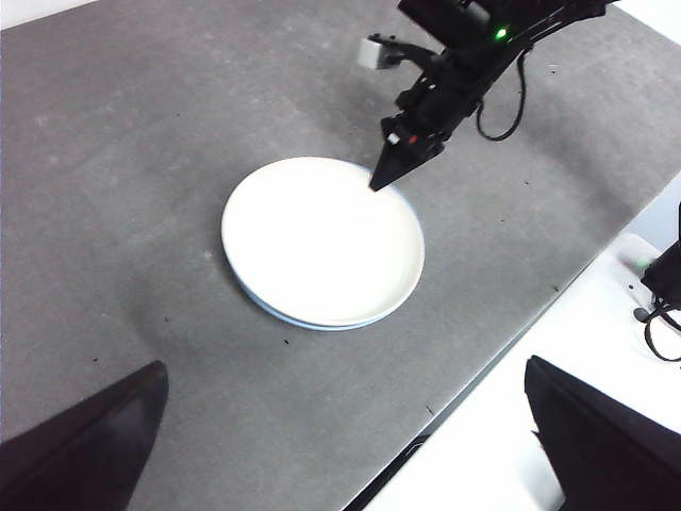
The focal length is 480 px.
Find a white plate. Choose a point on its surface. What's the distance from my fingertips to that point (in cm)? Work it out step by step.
Where the fingertips would meet: pixel (352, 372), depth ~ 12.3 cm
White plate: pixel (325, 240), depth ~ 54.1 cm
Forward = object depth - fingertip depth = 54.1 - 12.3 = 41.8 cm
Right of the fingertips ~ -2.7 cm
Down from the fingertips ~ -4.8 cm
Total distance = sqrt(forward**2 + right**2 + down**2) = sqrt(41.8**2 + (-2.7)**2 + (-4.8)**2) = 42.2 cm
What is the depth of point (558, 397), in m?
0.103
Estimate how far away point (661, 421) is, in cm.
49.4
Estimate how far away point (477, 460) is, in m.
0.457
